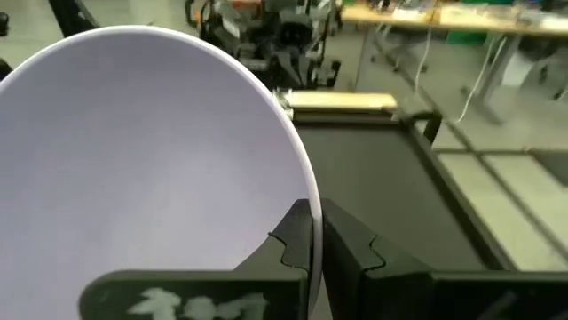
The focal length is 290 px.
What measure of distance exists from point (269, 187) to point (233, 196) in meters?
0.02

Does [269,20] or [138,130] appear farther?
[269,20]

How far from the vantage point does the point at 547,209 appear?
1.59m

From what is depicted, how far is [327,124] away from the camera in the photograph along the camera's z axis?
685mm

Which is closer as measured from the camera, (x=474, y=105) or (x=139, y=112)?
(x=139, y=112)

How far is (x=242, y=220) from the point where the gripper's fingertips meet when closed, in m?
0.04

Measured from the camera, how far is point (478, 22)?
6.151 feet

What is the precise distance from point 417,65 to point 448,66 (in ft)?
1.21

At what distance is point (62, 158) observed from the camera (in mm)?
137

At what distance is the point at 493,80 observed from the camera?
7.871ft

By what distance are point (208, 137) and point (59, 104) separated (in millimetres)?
66

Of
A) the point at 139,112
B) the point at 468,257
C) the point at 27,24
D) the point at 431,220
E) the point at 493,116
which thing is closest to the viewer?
the point at 139,112

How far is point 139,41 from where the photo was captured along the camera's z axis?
112mm

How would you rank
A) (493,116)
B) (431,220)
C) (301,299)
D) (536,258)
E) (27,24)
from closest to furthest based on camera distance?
(301,299), (431,220), (536,258), (493,116), (27,24)

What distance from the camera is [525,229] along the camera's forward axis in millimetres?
1478

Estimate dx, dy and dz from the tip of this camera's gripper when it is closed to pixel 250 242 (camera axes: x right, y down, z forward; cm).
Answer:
(-2.7, 2.0, 2.8)

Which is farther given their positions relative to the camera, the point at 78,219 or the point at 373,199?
the point at 373,199

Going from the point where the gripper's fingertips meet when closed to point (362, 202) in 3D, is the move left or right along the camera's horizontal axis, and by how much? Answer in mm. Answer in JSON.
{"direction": "right", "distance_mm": 123}

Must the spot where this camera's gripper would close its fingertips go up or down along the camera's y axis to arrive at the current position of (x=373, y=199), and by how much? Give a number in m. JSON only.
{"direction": "down", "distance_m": 0.049}

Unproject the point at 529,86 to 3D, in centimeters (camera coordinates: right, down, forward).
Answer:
(242.5, -73.5, 281.1)

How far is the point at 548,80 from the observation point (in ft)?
9.61

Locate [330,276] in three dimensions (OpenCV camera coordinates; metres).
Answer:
(0.013, 0.034, 0.084)

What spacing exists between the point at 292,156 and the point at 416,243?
0.40 meters

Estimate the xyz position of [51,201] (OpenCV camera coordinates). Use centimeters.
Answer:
(-11.4, 2.0, 13.8)

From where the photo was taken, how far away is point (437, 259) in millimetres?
412

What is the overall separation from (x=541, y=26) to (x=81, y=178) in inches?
103.89

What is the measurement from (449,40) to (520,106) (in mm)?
1361
